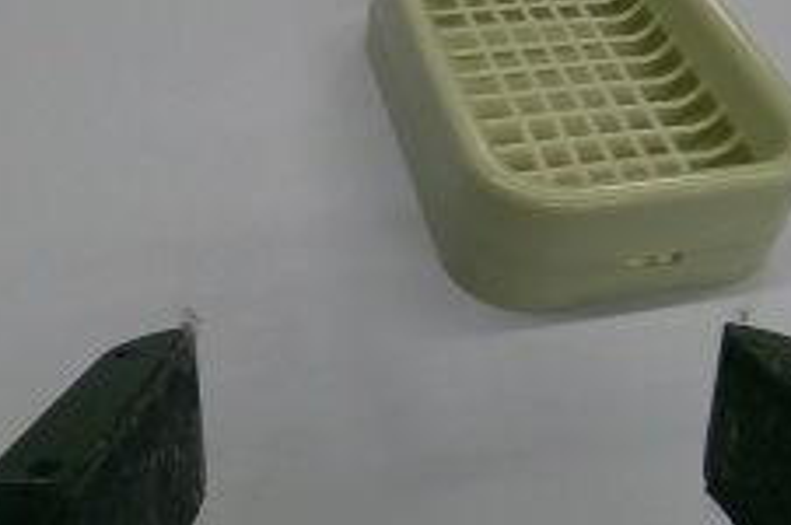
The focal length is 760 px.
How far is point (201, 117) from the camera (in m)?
0.21
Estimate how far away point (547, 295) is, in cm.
17.5
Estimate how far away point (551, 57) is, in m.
0.20
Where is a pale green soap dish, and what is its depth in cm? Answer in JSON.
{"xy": [610, 134], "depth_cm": 18.6}
